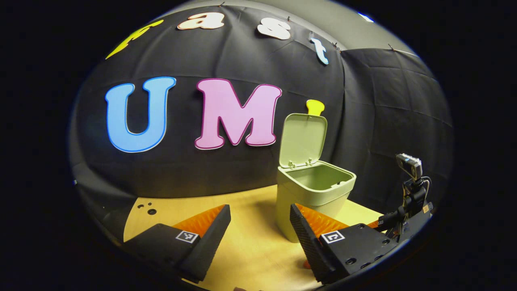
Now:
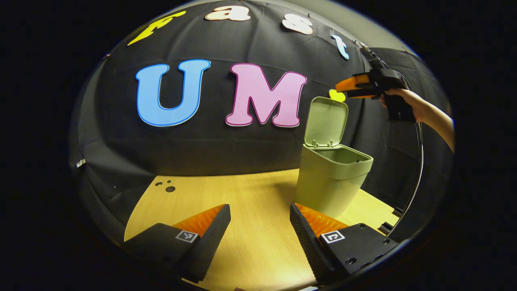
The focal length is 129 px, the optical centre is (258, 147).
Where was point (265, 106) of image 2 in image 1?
[237, 125]
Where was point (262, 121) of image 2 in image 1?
[235, 142]
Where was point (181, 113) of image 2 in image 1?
[148, 138]
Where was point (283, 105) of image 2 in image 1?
[256, 123]
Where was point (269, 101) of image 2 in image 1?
[241, 120]
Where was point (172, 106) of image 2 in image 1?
[139, 131]
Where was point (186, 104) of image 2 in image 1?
[153, 128]
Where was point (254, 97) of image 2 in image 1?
[224, 116]
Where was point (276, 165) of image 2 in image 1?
[254, 184]
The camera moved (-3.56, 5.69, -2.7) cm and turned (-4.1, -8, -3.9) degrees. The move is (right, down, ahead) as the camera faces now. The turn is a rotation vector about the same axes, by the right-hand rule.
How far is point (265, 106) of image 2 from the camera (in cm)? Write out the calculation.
Same point in image 1: (237, 125)
Lens distortion: too large to triangulate
Estimated depth ≈ 49.4 cm
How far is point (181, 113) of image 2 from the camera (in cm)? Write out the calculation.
Same point in image 1: (148, 138)
Lens distortion: too large to triangulate
Estimated depth ≈ 40.6 cm
